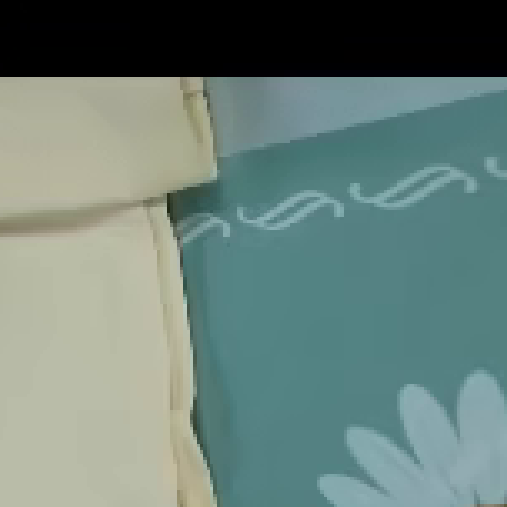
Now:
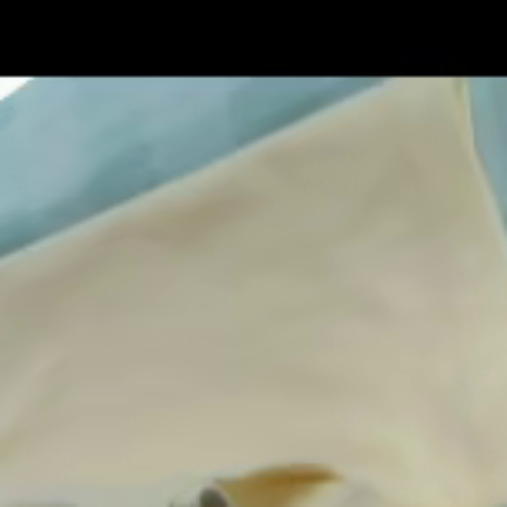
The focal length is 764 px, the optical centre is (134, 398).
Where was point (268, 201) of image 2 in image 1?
out of view
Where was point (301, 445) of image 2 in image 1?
out of view
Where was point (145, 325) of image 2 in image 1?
out of view
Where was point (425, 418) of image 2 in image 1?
[89, 155]
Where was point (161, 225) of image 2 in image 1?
out of view
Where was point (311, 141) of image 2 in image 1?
out of view
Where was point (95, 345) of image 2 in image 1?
out of view
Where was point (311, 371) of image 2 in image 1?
out of view
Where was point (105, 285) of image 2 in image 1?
out of view
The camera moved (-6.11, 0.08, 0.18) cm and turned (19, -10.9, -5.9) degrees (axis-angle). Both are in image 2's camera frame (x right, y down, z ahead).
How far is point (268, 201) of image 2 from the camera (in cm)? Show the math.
Same point in image 1: out of view, so can't triangulate
Depth by eye ~ 29.1 cm
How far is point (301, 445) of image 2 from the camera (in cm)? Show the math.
Same point in image 1: out of view, so can't triangulate
Depth by eye ~ 28.3 cm
